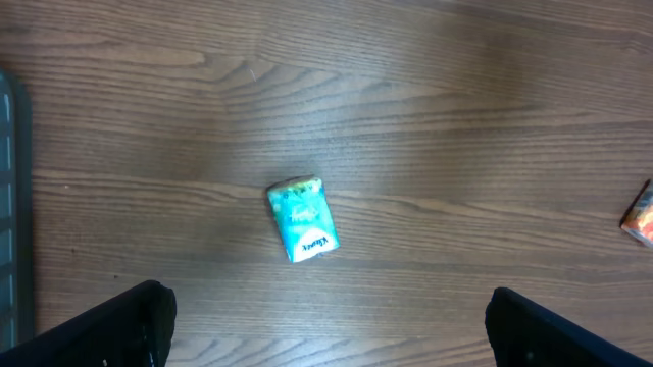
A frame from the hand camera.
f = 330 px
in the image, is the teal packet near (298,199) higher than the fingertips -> yes
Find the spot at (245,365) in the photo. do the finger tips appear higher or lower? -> higher
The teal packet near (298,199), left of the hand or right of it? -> left
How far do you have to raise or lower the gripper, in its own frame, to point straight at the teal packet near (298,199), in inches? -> 3.0 inches down
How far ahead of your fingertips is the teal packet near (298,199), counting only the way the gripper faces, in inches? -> approx. 7.9 inches
